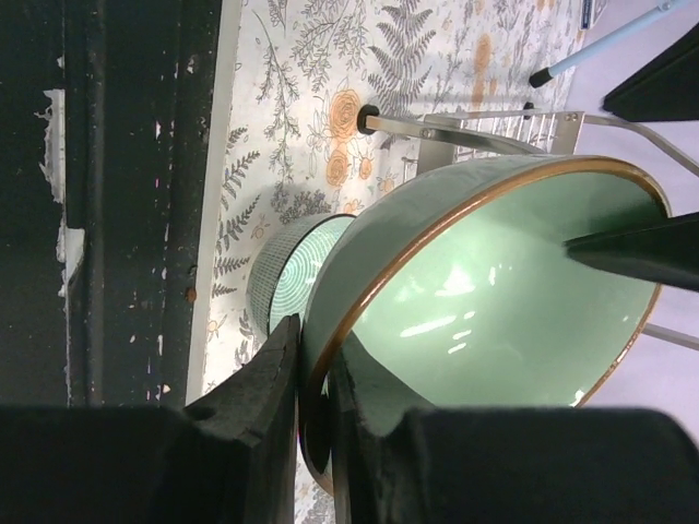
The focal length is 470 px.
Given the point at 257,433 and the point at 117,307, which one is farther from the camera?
the point at 117,307

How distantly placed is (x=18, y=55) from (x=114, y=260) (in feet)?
0.35

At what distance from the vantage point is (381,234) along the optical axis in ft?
0.36

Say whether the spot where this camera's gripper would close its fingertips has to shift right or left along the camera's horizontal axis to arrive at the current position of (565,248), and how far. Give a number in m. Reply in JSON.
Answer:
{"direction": "right", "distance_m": 0.080}

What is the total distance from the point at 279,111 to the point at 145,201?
11.0 cm

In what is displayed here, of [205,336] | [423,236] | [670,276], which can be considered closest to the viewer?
[423,236]

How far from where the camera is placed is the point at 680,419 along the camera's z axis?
778mm

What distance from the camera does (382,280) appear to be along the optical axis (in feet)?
0.32

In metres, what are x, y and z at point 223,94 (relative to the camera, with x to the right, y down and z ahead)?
(-0.075, -0.099, 0.274)

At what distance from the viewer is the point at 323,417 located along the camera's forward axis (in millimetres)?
111

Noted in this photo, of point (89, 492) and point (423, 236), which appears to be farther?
point (423, 236)

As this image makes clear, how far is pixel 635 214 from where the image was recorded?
0.439 feet

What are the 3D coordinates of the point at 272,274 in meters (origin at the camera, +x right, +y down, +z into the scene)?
(-0.046, 0.007, 0.278)

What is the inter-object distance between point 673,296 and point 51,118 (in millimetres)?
857

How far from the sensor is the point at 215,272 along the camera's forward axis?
310 millimetres

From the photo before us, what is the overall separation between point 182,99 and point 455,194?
203mm

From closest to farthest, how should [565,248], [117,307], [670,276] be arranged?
[670,276] < [565,248] < [117,307]

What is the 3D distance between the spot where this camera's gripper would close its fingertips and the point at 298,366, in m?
0.04

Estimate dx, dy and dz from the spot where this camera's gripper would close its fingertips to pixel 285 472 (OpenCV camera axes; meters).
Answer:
(-0.002, 0.022, -0.055)

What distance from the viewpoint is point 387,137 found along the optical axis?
422mm

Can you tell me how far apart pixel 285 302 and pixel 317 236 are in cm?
4.5

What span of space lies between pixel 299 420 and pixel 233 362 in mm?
256

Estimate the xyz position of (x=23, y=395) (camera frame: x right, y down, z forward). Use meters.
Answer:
(-0.165, 0.068, 0.226)

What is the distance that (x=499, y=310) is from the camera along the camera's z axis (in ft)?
0.57

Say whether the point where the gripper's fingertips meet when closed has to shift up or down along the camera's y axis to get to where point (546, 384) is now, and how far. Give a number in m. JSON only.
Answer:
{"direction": "down", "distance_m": 0.025}

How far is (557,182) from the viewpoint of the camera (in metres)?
0.14

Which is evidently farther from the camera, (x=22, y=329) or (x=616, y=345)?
(x=22, y=329)
